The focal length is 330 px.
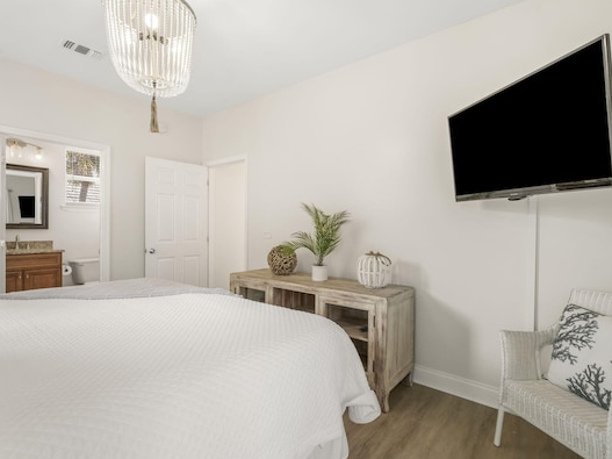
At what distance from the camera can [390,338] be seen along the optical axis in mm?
2237

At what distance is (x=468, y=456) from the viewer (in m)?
1.74

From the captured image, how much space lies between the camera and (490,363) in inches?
88.5

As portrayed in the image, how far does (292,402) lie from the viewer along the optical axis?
111 cm

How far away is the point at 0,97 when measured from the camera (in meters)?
2.92

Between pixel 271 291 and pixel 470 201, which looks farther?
pixel 271 291

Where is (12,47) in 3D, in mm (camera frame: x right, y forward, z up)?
(-2446, 2740, 1520)

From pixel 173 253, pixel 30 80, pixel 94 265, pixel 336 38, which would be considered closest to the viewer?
pixel 336 38

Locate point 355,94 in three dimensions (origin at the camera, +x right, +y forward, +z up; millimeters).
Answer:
(448, 2913, 1205)

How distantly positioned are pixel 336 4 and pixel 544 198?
1843 millimetres

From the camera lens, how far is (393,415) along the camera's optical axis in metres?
2.14

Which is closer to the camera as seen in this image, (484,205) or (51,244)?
(484,205)

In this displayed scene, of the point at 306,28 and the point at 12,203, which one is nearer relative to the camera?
the point at 306,28

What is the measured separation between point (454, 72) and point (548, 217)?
3.98 ft

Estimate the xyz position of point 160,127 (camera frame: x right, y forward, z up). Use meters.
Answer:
(-1.76, 3.98, 1.24)

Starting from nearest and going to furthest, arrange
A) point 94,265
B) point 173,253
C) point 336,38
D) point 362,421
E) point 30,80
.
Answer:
point 362,421 → point 336,38 → point 30,80 → point 173,253 → point 94,265

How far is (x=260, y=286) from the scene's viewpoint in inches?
114

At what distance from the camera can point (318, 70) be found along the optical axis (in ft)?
10.1

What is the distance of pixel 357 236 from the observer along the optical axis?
2.91 meters

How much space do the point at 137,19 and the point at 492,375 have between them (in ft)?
10.1

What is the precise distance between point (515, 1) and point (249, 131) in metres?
2.69

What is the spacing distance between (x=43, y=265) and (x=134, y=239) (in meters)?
1.49

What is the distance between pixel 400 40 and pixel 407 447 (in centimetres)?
281
